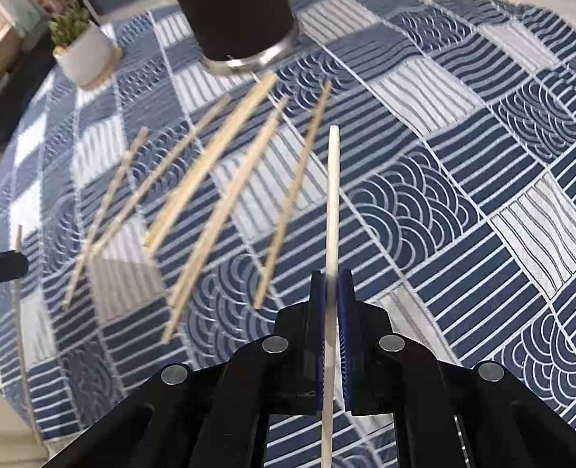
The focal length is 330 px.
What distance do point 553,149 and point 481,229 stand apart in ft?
0.348

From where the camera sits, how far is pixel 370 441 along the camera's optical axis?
0.163 m

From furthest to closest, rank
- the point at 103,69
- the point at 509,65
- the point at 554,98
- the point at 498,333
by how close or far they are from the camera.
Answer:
the point at 103,69 > the point at 509,65 > the point at 554,98 > the point at 498,333

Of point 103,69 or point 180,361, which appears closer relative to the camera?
point 180,361

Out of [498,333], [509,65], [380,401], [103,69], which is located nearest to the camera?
[380,401]

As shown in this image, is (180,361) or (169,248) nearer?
(180,361)

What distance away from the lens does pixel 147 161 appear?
0.912 feet

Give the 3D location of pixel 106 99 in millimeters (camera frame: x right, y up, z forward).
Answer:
(-235, 160, 338)

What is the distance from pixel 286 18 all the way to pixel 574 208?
12.09 inches

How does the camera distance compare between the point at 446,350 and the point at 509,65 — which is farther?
the point at 509,65

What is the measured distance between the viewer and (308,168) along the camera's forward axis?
0.235 m

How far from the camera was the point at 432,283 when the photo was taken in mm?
186

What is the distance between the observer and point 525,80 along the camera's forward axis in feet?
0.703

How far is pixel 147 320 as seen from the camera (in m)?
0.224

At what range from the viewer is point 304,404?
0.067 metres

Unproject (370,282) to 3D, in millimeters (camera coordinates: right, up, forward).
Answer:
(51, -31, 197)

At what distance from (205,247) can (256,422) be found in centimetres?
18.6

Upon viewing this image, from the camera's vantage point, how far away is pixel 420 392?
60 mm

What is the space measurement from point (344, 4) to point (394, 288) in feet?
1.030

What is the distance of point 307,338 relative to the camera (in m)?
0.081

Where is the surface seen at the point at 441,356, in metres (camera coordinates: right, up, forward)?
(0.089, -0.077, 0.170)

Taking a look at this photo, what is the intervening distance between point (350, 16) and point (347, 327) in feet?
1.093

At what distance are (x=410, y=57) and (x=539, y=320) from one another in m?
0.246
